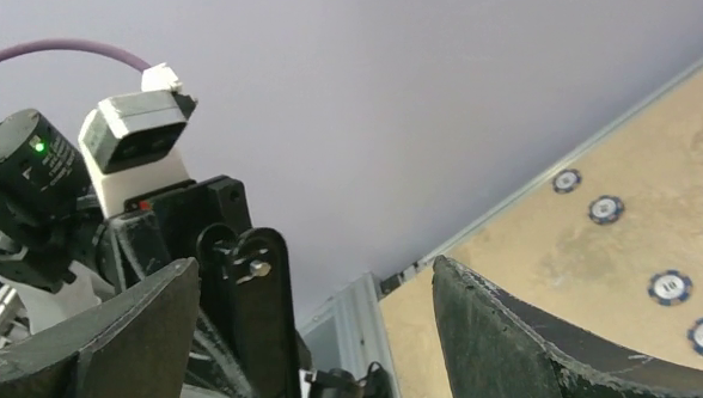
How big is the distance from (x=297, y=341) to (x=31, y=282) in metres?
0.215

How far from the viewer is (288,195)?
0.796 m

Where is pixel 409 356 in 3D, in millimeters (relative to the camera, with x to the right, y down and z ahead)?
(81, 224, 742)

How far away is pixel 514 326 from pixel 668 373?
0.025 metres

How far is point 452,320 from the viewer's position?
0.433ft

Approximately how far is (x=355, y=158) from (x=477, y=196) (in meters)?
0.212

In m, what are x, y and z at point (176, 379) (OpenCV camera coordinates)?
(-0.043, 0.044, 0.123)

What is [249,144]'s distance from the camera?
2.416ft

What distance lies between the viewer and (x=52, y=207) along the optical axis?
310mm

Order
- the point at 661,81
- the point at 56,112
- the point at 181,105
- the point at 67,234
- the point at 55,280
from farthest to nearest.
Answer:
the point at 661,81
the point at 56,112
the point at 55,280
the point at 67,234
the point at 181,105

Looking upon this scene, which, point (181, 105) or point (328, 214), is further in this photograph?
point (328, 214)

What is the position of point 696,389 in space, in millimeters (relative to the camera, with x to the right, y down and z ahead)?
(39, 22, 61)

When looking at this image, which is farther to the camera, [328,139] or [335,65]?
[328,139]

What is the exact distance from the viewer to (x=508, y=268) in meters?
0.716

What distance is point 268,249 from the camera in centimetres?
26.7

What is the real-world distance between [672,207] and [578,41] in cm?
25.2

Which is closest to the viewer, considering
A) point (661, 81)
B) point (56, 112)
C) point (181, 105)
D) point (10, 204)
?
point (181, 105)

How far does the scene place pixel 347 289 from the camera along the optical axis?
3.006 ft

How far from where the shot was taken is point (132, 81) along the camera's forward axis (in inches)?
25.74

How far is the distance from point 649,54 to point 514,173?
9.44 inches

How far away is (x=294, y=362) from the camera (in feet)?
0.947

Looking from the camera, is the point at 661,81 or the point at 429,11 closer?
the point at 429,11

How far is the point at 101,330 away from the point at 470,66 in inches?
27.09
